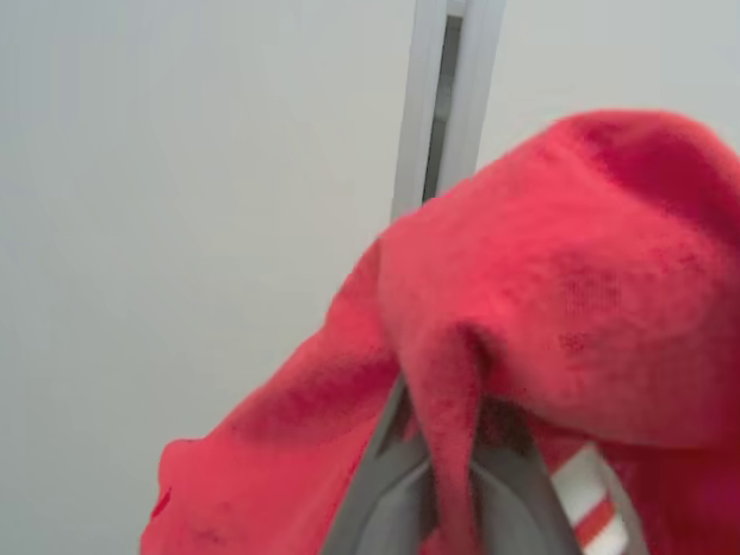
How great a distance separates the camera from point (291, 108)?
58.1cm

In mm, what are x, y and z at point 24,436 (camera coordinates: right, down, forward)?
(-365, 170, 642)

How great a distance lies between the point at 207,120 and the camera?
0.572m

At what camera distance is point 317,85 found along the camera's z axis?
0.578 m

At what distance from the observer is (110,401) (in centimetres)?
64.8

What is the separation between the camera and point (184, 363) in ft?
2.125

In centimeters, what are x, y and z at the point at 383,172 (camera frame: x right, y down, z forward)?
(1.6, -10.9, 62.0)

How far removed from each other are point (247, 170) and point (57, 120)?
165 millimetres

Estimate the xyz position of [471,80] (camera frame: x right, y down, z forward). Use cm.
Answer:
(10.5, -20.0, 60.2)

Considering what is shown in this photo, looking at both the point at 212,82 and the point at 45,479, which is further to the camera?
the point at 45,479

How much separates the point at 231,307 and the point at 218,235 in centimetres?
8.0

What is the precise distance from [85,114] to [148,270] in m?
0.152

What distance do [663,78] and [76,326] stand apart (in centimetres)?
67.4

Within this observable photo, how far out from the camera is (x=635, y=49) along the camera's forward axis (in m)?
0.613

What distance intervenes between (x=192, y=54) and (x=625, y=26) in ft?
1.415

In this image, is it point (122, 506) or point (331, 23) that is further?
point (122, 506)

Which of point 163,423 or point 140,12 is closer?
point 140,12

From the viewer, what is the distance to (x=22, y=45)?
0.523 m

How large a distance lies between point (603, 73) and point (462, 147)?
17.1 centimetres

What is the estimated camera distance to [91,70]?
0.539 meters

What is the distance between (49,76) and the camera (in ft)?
1.754
